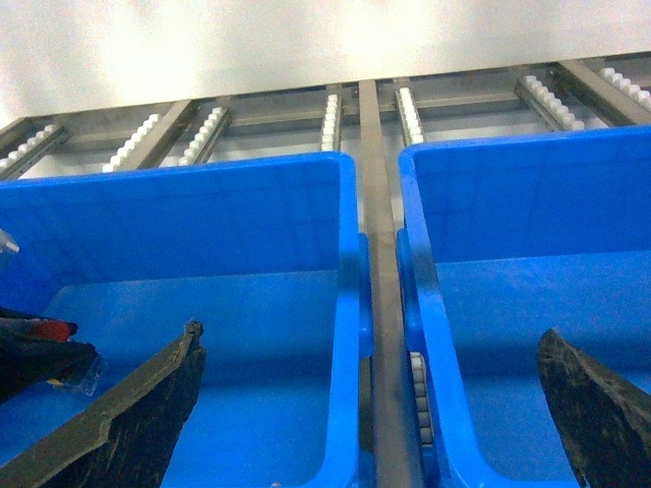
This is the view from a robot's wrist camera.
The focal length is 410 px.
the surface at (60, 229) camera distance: 479 millimetres
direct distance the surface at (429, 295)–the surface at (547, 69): 878 millimetres
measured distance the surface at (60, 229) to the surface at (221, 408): 290 millimetres
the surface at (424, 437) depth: 362 millimetres
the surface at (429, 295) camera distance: 268 millimetres
